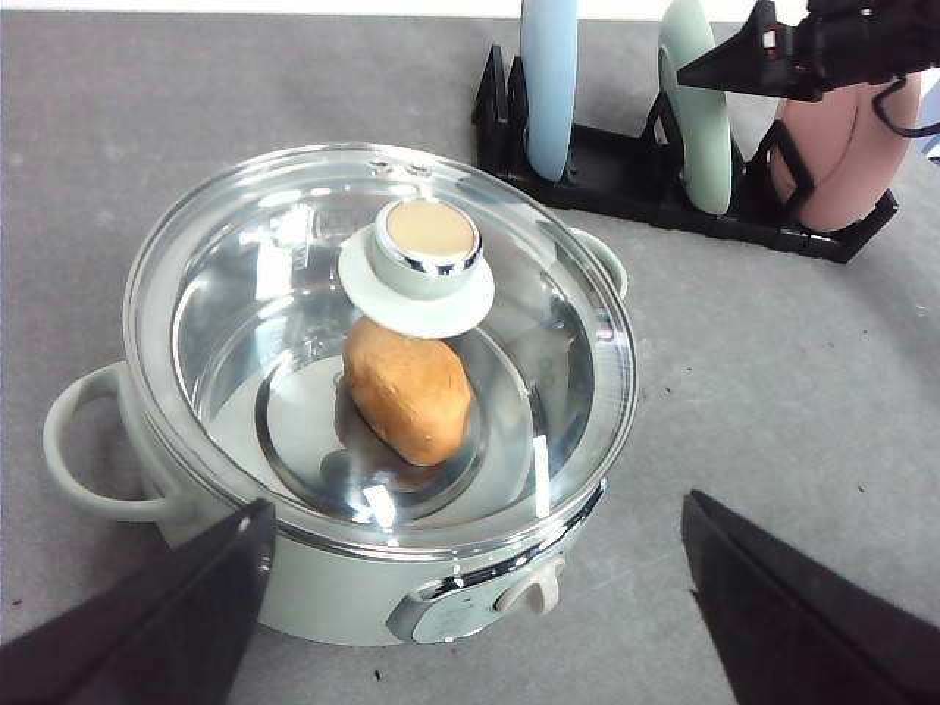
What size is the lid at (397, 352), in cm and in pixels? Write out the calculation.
Real span: about 23.6 cm
Edges: (128, 352), (632, 352)
Span in the image = 632 - 128 = 504 px
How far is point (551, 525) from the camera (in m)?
0.29
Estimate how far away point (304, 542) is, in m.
0.25
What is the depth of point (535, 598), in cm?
30.8
